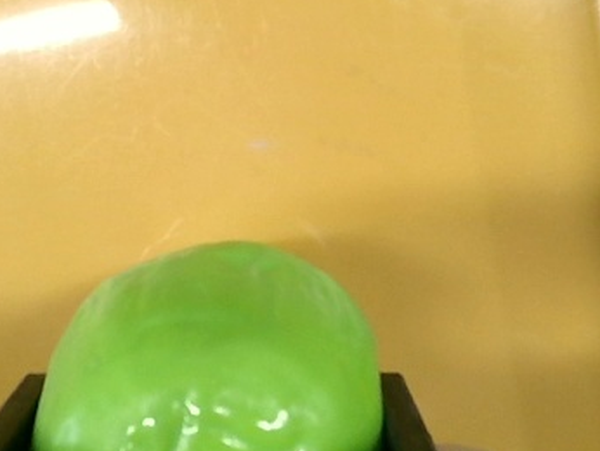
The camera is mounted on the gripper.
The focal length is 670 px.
pixel (488, 389) vs the bright green apple at (205, 439), which is further away -> pixel (488, 389)
Give me the range from the camera to pixel (517, 413). Use m. -> 0.203
How far do you reckon the bright green apple at (205, 439) is from pixel (35, 115)? Use m. -> 0.108
If I'm looking through this camera, how far away is pixel (564, 118)? Use m. -> 0.191
Pixel (30, 165) — depth? Use m. -> 0.184
